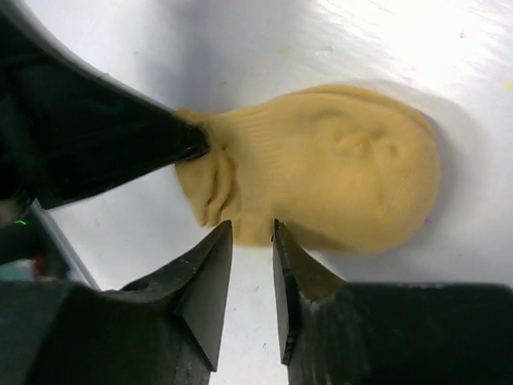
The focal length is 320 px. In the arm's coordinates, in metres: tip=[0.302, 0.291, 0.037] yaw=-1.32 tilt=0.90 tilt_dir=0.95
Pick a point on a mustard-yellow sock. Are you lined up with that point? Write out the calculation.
Mustard-yellow sock: at (337, 162)
Going straight down, the gripper lands at: (275, 220)
Error right in the image ≈ 0.032 m
Error up in the image ≈ 0.033 m
Image right, in the arm's axes = (cos(yaw), sin(yaw)) = (cos(-1.32), sin(-1.32)) = (0.248, -0.969)
Image up, in the arm's axes = (-sin(yaw), cos(yaw)) = (0.969, 0.248)
Move = error right · image right + error up · image up = 0.032 · (0.248, -0.969) + 0.033 · (0.969, 0.248) = (0.040, -0.023) m
Target = tip + move = (0.302, 0.291) + (0.040, -0.023) = (0.342, 0.268) m
Length of the move = √(0.040² + (-0.023)²) = 0.046 m
Lined up (within 0.02 m)? 0.046 ≥ 0.02, so no
